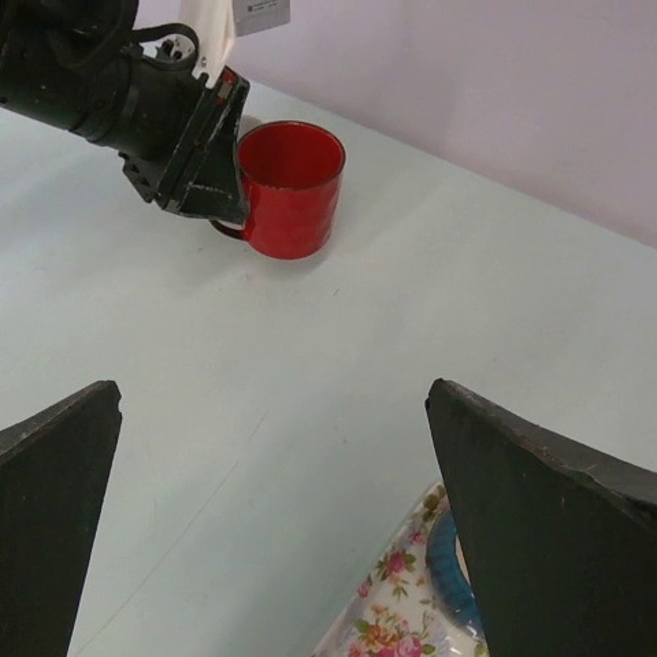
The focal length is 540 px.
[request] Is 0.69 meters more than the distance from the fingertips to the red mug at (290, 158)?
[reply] Yes.
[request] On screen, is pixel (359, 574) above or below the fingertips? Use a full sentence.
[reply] Pixel (359, 574) appears below the fingertips in the photo.
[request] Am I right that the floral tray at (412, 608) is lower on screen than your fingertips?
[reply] Yes.
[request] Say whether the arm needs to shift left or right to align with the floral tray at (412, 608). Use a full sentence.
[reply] With respect to the fingers, the floral tray at (412, 608) is located on the right.
